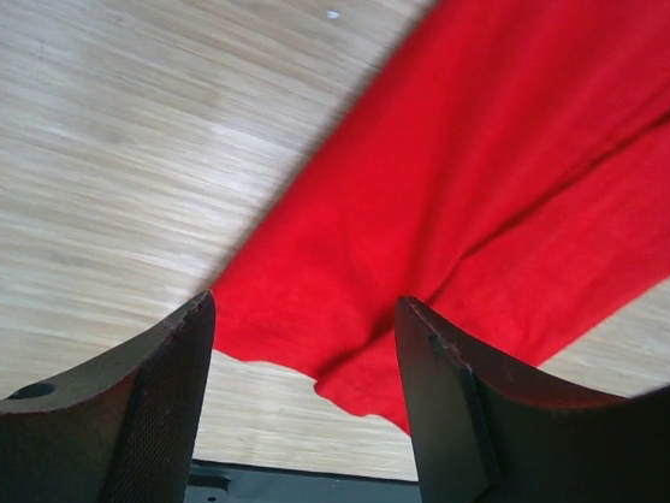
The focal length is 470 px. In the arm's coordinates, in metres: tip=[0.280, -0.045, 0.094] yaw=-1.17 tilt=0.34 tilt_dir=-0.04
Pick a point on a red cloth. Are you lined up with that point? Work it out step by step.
Red cloth: pixel (508, 181)
Where the gripper would land: (283, 188)
Offset right in the image ≈ 0.109 m
Offset up in the image ≈ -0.002 m
Image right, in the arm's axes = (cos(yaw), sin(yaw)) = (cos(-1.17), sin(-1.17)) = (0.390, -0.921)
Image up, in the arm's axes = (-sin(yaw), cos(yaw)) = (0.921, 0.390)
Move = offset right × image right + offset up × image up = 0.109 × (0.390, -0.921) + (-0.002) × (0.921, 0.390) = (0.041, -0.101) m
Target = tip + move = (0.280, -0.045) + (0.041, -0.101) = (0.321, -0.146) m
Length of the move = √(0.041² + (-0.101)²) = 0.109 m
Lined up (within 0.02 m)? 0.109 ≥ 0.02, so no
